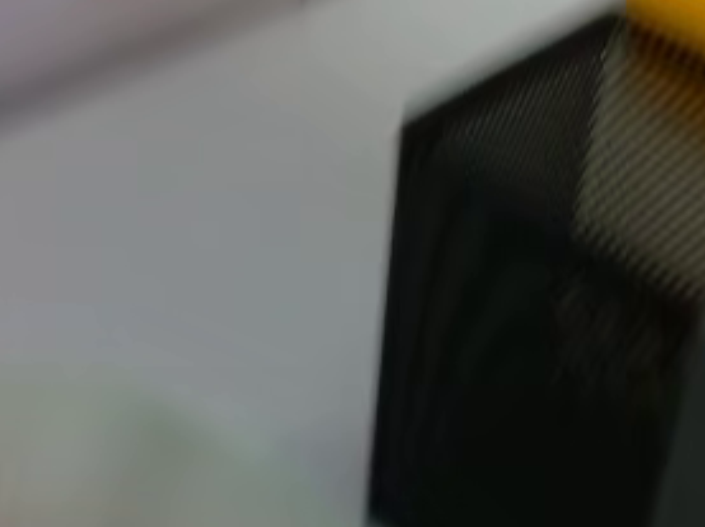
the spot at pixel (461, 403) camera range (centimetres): 31.7
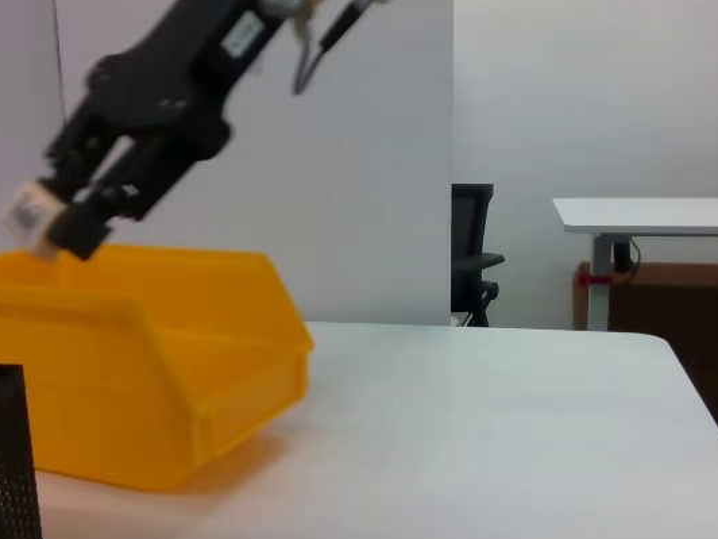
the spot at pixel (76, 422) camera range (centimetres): 47.7
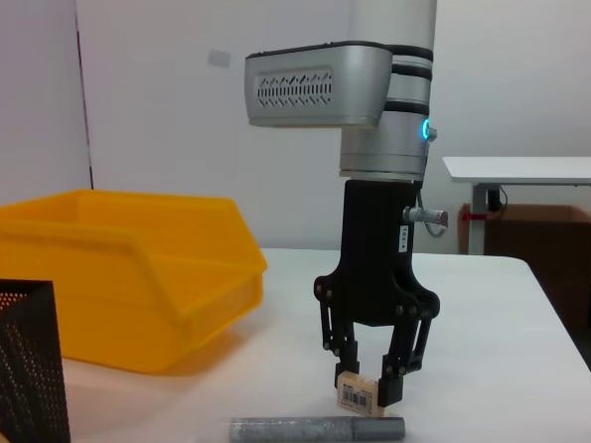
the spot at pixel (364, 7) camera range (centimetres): 33.8
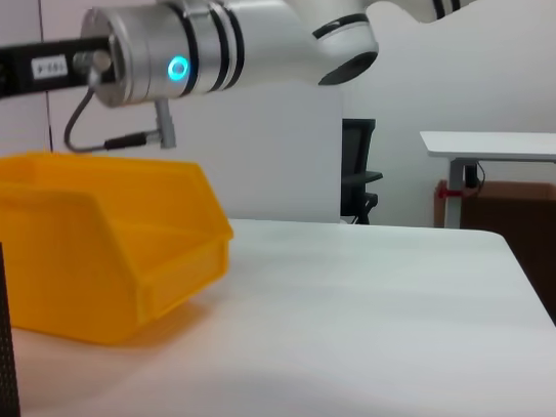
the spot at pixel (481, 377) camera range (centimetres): 42.3
